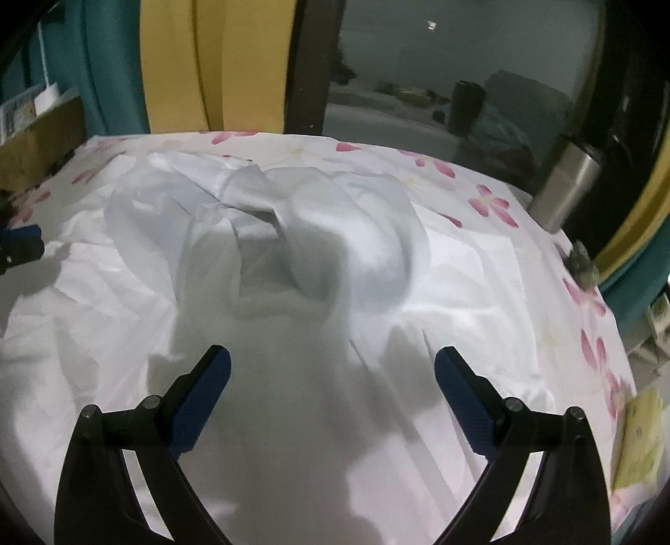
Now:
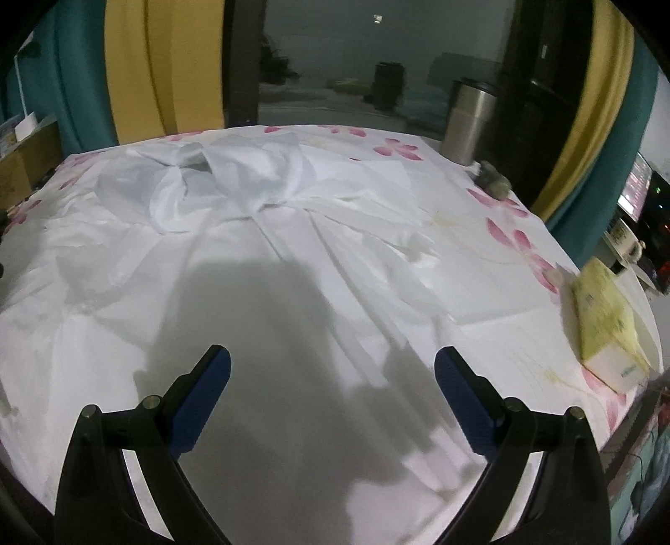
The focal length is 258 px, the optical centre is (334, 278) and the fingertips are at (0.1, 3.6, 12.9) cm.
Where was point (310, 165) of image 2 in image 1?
[431, 248]
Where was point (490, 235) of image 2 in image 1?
[583, 354]
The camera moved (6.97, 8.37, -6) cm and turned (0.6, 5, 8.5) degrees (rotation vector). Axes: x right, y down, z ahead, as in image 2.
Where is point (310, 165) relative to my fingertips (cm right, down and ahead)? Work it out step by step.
Same point in image 1: (431, 248)
Lens distortion: small
Corrected for the turn = (431, 248) rotated by (-0.6, -5, -8.5) degrees = (401, 240)
Disparity in x = 401 − 310 = 91 px
Pixels from centre = 401 − 334 = 67 px
Depth = (focal length × move right − pixels from centre × move ahead) ÷ disparity = (258 × 6.97 − 67 × (-6)) ÷ 91 = (1798.26 − (-402)) ÷ 91 = 2200.26 ÷ 91 = 24.2 cm
Right of the camera ≈ -2.4 cm
Down from the camera ≈ -11.3 cm
Offset = (right, down, depth) − fingertips = (-2.4, -11.3, 24.2) − (0.1, 3.6, 12.9) = (-2.5, -14.9, 11.3) cm
Would the fingertips close on that exact spot? no
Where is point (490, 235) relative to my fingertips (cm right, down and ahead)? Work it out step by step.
Same point in image 1: (583, 354)
Lens distortion: too large to triangulate
Depth by eye ≈ 23.2 cm
Right of the camera ≈ 16.5 cm
Down from the camera ≈ -4.5 cm
Offset = (right, down, depth) − fingertips = (16.5, -4.5, 23.2) − (0.1, 3.6, 12.9) = (16.4, -8.1, 10.3) cm
Would the fingertips close on that exact spot? no
